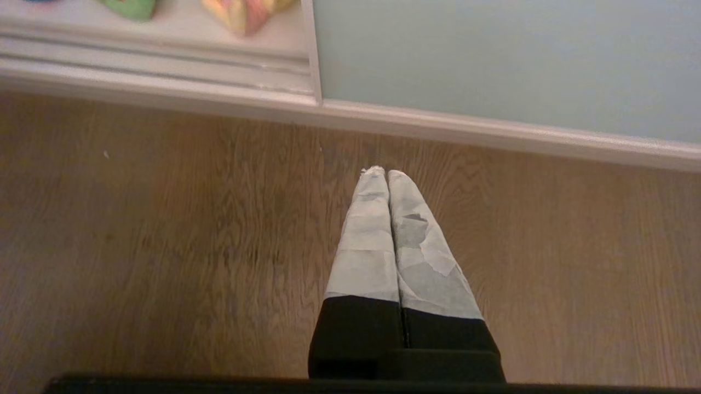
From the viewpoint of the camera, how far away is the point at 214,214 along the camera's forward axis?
2.237ft

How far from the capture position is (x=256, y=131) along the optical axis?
2.377 feet

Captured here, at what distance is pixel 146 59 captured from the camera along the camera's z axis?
2.197ft

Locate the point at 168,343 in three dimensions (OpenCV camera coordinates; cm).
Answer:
(-33.2, 25.9, 62.6)

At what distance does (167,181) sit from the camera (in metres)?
0.692

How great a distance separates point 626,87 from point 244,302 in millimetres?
717

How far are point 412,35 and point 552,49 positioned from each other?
18.2 cm

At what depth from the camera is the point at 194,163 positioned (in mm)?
703

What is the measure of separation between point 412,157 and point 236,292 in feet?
1.431

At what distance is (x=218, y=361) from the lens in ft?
2.047

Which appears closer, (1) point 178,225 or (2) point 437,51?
(2) point 437,51

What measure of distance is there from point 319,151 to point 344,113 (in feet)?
0.317

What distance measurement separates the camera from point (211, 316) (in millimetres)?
640

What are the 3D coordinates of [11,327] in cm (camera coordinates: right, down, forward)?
(-60.7, 22.7, 61.8)

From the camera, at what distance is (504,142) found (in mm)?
714

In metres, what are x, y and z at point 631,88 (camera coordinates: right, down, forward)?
(0.415, -0.166, 0.518)

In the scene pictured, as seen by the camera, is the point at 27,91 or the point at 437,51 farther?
the point at 27,91

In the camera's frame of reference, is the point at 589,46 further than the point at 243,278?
No

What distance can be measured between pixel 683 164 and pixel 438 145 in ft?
1.705

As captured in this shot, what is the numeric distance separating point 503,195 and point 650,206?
1.076 ft

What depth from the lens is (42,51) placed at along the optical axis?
664mm
